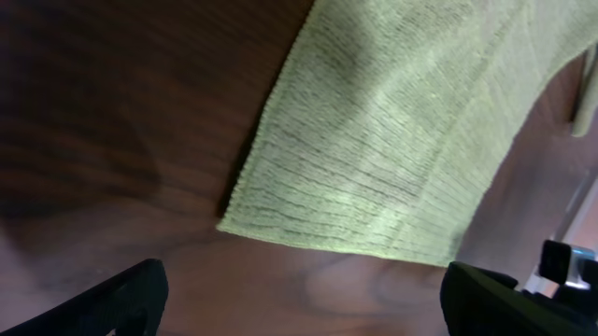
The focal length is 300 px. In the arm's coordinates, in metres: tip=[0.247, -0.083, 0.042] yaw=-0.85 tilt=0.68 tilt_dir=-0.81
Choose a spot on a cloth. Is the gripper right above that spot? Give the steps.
Cloth: pixel (414, 77)
Going straight down, the gripper lands at: (223, 205)
Gap right in the image ≈ 0.126 m
Gap up in the image ≈ 0.045 m
Image right, in the arm's axes = (cos(yaw), sin(yaw)) = (cos(-0.85), sin(-0.85)) = (0.660, -0.751)
Image up, in the arm's axes = (-sin(yaw), cos(yaw)) = (0.751, 0.660)
Move = gap right · image right + gap up · image up = 0.126 · (0.660, -0.751) + 0.045 · (0.751, 0.660) = (0.117, -0.065) m
New position = tip + move = (0.247, -0.083) + (0.117, -0.065) = (0.364, -0.148) m
Distance to move = √(0.117² + (-0.065)²) = 0.134 m
Lined up (within 0.02 m)? 0.134 ≥ 0.02, so no
